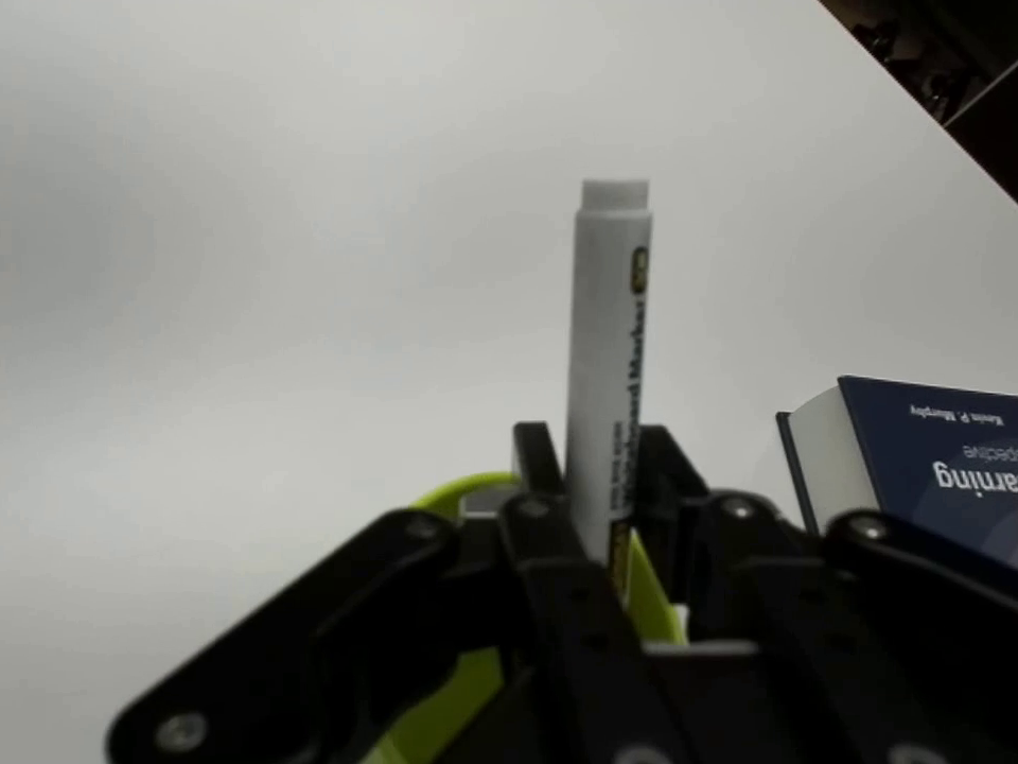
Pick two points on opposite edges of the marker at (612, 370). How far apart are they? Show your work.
Real span: about 1.4 cm
Opposite edges: (568, 369), (642, 372)
Span in pixels = sqrt((642 - 568)^2 + (372 - 369)^2) = 74 px
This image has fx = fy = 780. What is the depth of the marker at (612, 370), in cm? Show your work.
Distance = focal length * real span / span in pixels = 780 * 1.4 / 74 = 14.8 cm
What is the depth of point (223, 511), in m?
0.272
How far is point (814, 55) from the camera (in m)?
0.557
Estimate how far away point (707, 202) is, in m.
0.440
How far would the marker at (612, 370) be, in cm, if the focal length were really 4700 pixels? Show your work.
Distance = focal length * real span / span in pixels = 4700 * 1.4 / 74 = 88.9 cm
